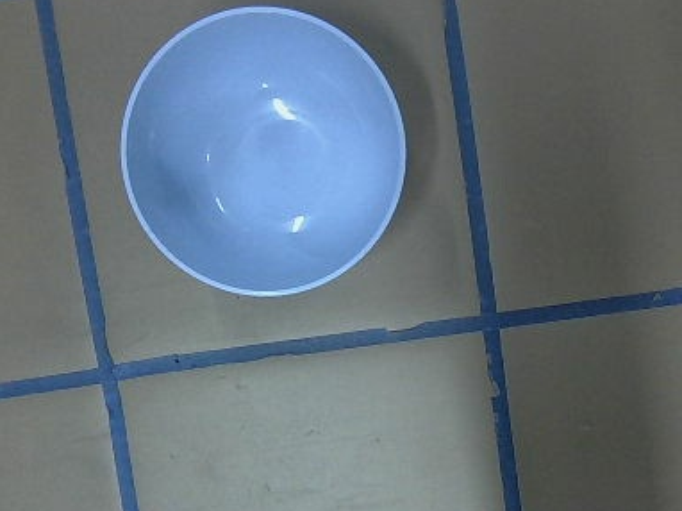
Q1. i need the depth for the point at x=195, y=84
No need to be exact. Tell me briefly.
A1. Depth: 48 centimetres.

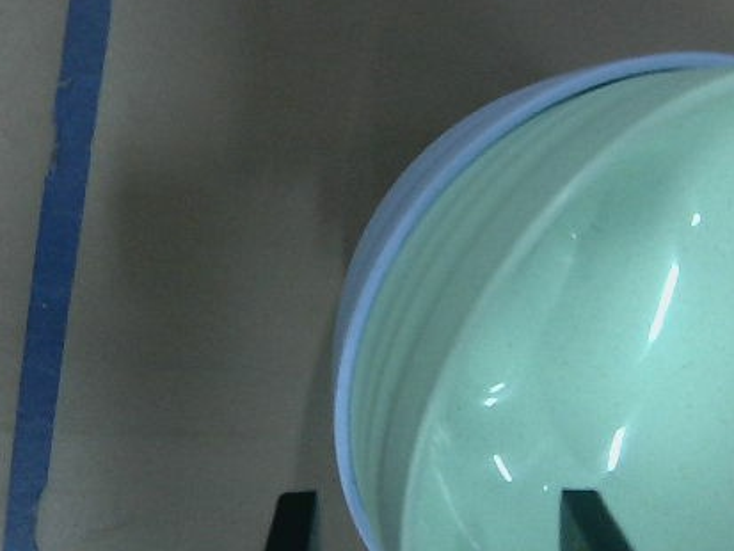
Q2. i need the depth for the point at x=670, y=308
No need to be exact. Tell me briefly.
A2. Depth: 25 centimetres.

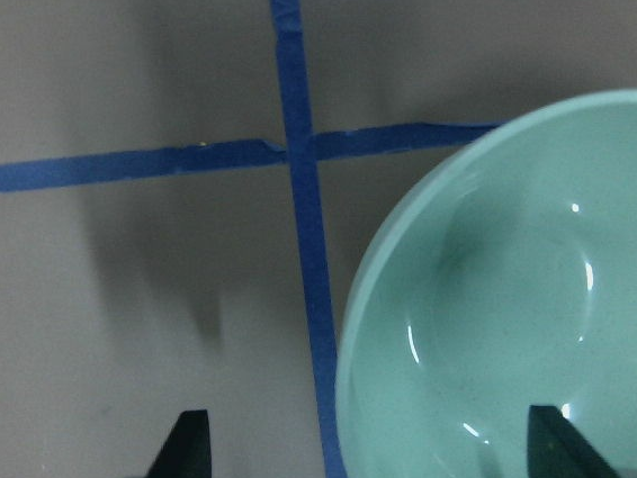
Q3. i need the depth for the point at x=340, y=203
No need to be exact. Tell me briefly.
A3. Depth: 19 centimetres.

